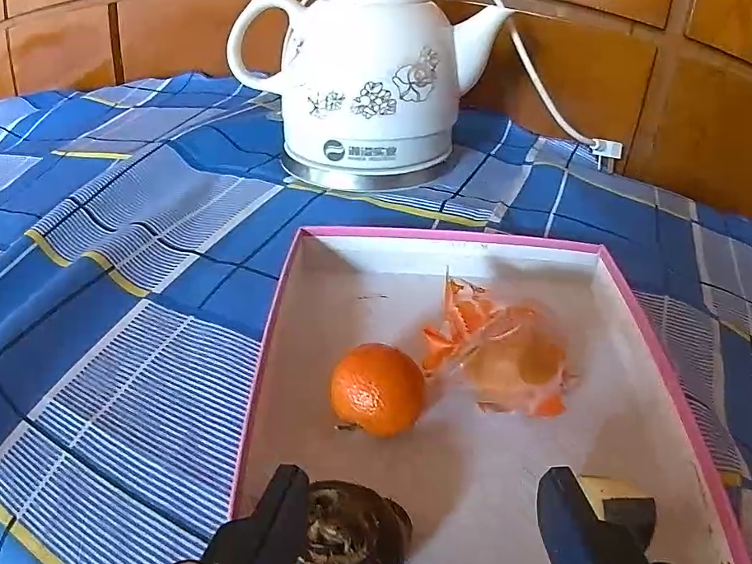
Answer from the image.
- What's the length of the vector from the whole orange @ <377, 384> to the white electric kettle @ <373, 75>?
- 24.6 cm
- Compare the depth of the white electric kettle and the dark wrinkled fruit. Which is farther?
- The white electric kettle
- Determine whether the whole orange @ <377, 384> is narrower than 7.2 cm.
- Yes
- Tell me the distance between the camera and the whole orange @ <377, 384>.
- 19.4 cm
